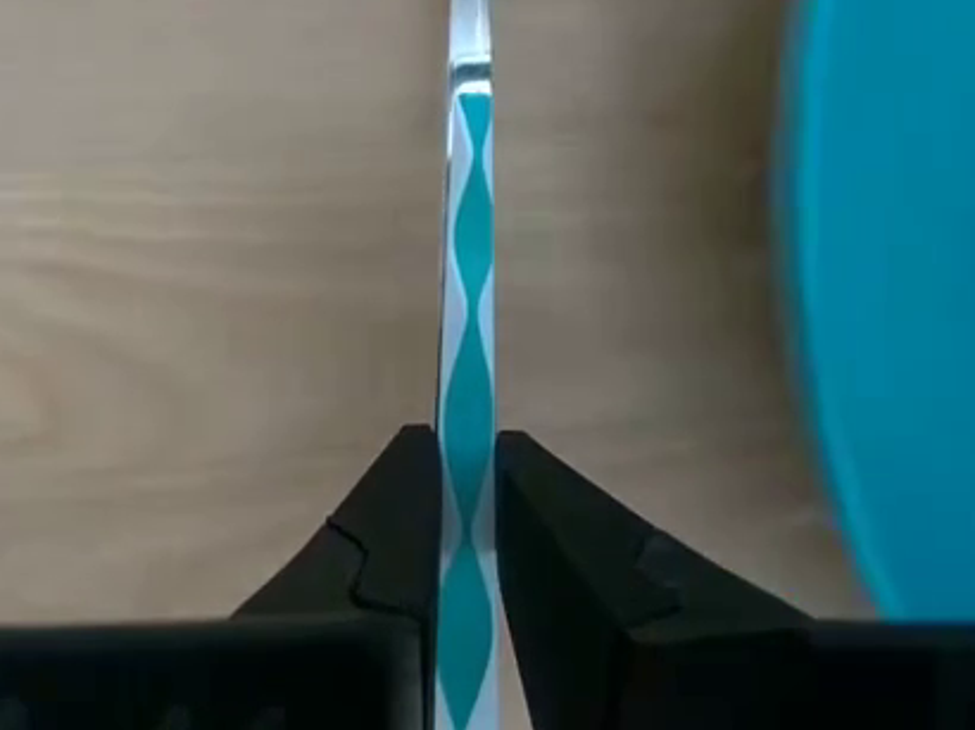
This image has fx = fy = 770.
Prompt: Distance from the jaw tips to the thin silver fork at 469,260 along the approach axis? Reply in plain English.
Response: The approach depth from the fingertips to the thin silver fork at 469,260 is about 0.013 meters.

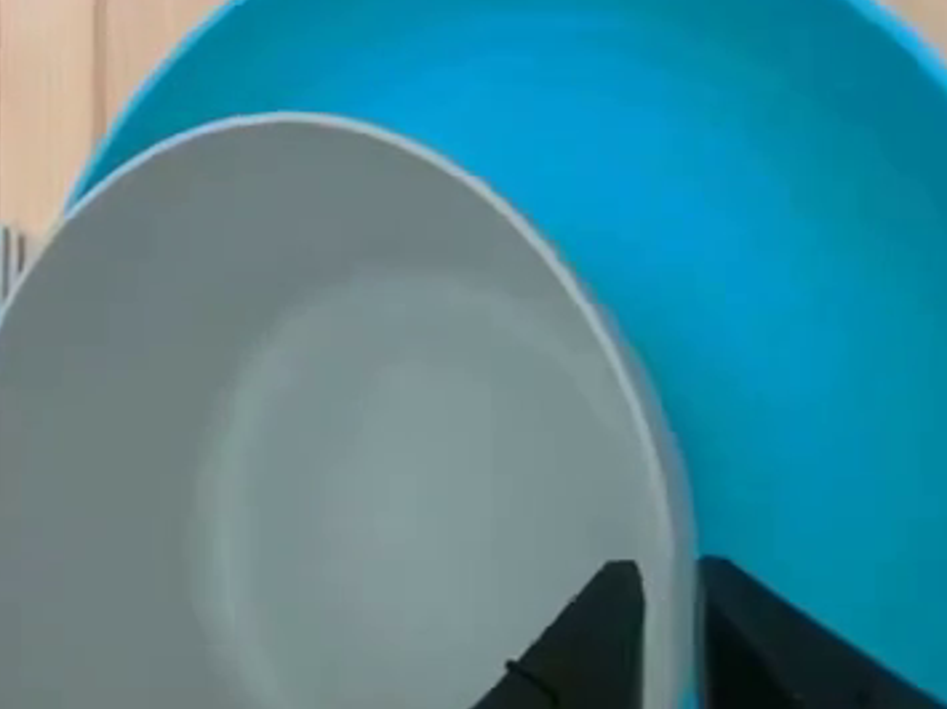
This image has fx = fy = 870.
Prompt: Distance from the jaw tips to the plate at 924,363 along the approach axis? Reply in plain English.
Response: The approach depth from the fingertips to the plate at 924,363 is about 0.054 meters.

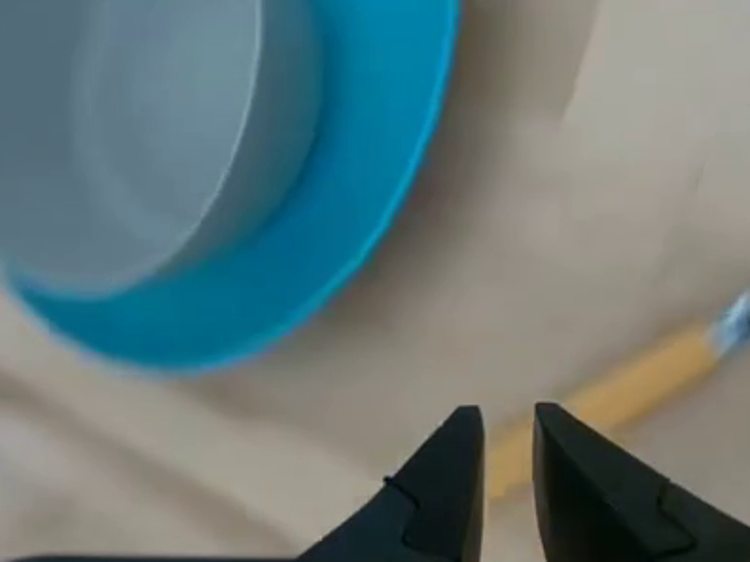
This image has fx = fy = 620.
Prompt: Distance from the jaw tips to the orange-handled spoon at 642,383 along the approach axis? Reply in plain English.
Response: The approach depth from the fingertips to the orange-handled spoon at 642,383 is about 0.077 meters.

